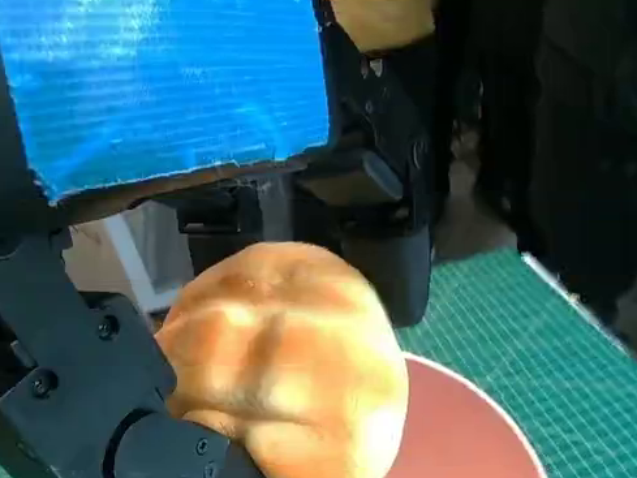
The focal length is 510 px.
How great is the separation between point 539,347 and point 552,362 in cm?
1.8

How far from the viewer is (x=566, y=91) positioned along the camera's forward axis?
0.554 meters

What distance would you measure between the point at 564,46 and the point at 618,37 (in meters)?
0.069

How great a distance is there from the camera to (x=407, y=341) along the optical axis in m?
0.442

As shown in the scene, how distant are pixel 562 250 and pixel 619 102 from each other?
0.278 metres

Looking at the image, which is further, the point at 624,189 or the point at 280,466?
the point at 624,189

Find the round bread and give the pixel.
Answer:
(282,378)

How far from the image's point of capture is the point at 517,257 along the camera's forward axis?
1.700ft

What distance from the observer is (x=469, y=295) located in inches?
18.91

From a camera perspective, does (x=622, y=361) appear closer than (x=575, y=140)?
Yes

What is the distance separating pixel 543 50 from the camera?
570 mm

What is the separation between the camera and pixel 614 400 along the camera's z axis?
36.4cm

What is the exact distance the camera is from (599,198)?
1.953 feet

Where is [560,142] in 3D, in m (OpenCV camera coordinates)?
(0.291, -0.116, 0.606)

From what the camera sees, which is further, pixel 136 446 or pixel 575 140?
pixel 575 140

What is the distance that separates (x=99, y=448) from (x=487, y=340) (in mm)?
392

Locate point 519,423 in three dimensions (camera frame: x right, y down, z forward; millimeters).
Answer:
(143, 132, 359)

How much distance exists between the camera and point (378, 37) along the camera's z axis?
44.11 inches
